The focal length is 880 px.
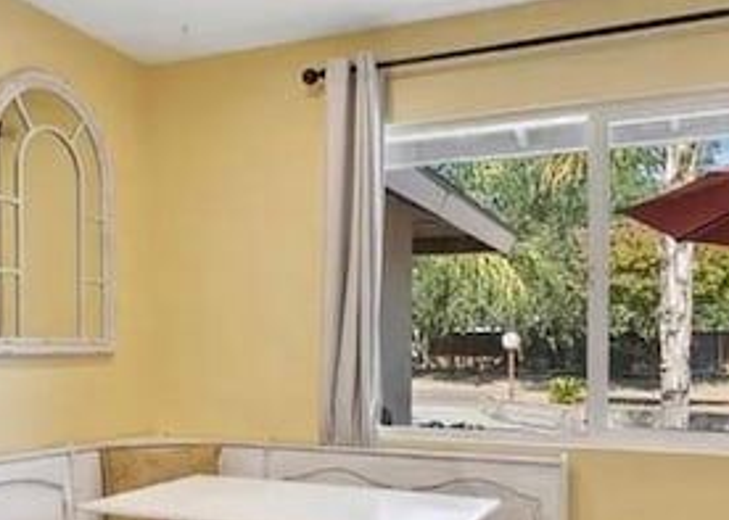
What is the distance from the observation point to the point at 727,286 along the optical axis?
330 cm

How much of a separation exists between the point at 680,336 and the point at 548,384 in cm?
50

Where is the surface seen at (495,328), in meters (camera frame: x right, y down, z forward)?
(0.51, 0.28, 3.57)

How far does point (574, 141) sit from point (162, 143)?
1810mm

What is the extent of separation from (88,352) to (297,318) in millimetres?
886

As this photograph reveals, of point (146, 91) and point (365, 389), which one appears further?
point (146, 91)

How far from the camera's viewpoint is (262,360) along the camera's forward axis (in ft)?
12.3

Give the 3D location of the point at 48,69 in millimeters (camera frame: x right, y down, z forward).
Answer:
(-1247, -742, 3419)

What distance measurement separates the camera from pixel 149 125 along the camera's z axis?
4.07 meters

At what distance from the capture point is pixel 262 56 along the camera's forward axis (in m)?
3.88

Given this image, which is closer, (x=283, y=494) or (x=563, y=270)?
(x=283, y=494)

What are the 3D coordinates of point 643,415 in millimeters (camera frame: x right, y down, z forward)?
(1008, 583, 3316)

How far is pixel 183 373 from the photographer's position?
3897 millimetres

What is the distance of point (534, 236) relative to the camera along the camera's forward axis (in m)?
3.55

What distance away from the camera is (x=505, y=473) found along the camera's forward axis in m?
3.15

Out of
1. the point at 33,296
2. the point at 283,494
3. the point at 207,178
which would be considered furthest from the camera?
the point at 207,178

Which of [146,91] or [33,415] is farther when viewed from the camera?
[146,91]

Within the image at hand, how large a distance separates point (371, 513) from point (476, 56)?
6.10 feet

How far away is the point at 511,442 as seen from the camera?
3.37 meters

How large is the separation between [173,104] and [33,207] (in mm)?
960

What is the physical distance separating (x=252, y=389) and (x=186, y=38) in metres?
1.52

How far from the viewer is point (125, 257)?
3860 mm

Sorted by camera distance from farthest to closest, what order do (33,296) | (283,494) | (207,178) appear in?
(207,178), (33,296), (283,494)
